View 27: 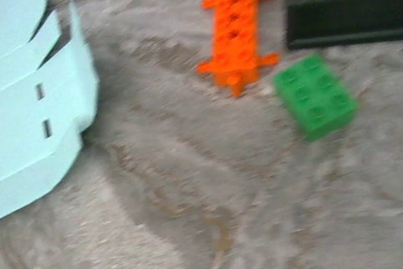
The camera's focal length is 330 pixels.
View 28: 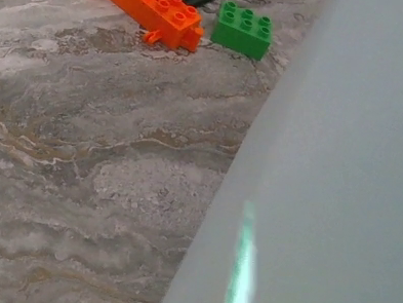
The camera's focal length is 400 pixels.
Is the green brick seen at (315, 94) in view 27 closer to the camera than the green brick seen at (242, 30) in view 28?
yes
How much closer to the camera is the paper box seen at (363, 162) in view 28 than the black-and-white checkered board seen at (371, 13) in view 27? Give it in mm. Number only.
149
